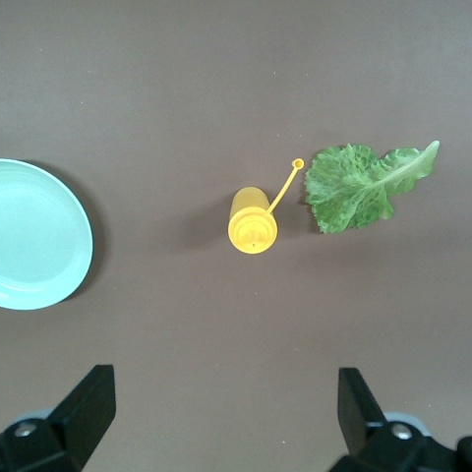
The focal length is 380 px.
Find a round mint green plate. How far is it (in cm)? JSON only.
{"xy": [15, 240], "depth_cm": 49.9}
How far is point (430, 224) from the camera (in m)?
0.523
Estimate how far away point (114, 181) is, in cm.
49.0
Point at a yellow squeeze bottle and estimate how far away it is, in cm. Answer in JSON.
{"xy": [251, 220], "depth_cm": 35.9}
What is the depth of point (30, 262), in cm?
50.8
